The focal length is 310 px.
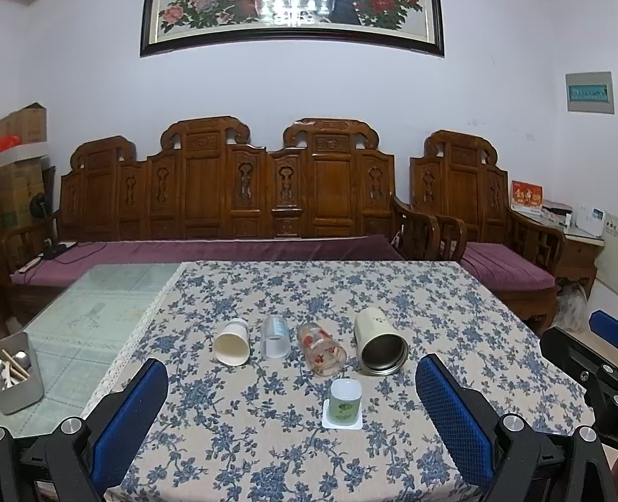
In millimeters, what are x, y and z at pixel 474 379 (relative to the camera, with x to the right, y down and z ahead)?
(324, 241, 499)

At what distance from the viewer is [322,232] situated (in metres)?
1.68

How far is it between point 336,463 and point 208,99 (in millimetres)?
1773

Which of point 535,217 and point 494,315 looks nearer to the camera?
point 494,315

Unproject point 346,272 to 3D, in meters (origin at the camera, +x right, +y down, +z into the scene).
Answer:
(0.118, 0.066, 0.971)

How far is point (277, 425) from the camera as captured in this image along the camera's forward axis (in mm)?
413

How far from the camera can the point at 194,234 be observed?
64.92 inches

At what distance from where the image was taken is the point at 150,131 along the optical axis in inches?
62.05

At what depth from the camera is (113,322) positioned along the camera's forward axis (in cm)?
64.7

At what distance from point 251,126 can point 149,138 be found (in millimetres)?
625

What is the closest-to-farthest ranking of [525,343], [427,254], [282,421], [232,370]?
[282,421]
[232,370]
[525,343]
[427,254]

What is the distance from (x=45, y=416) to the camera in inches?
13.38

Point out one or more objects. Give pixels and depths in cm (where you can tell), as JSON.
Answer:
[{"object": "carved wooden sofa", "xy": [273, 202], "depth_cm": 165.2}, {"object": "table", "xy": [469, 313], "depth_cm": 73.5}, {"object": "clear plastic cup", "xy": [274, 336]}, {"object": "printed glass", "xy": [320, 357]}, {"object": "small green cup", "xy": [345, 403], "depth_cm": 40.1}, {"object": "white paper cup", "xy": [232, 348], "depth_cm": 53.7}]

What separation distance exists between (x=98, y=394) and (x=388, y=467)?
503 mm

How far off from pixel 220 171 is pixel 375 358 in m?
1.39

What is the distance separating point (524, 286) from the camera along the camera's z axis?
3.841 ft

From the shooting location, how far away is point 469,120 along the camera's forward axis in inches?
63.80

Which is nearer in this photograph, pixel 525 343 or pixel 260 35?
pixel 525 343
